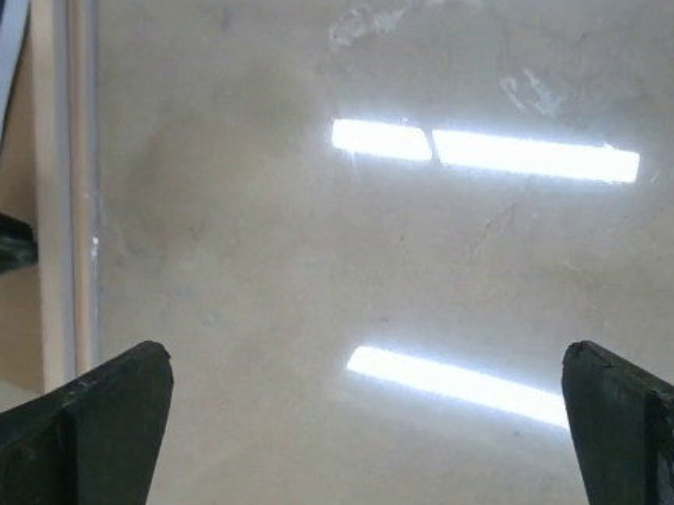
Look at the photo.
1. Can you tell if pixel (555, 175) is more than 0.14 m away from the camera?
Yes
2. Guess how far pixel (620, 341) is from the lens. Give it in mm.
Looks like 240 mm.
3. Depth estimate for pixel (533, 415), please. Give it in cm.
Its depth is about 25.9 cm.
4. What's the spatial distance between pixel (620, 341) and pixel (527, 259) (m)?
The distance is about 0.045 m.
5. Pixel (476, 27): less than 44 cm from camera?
Yes
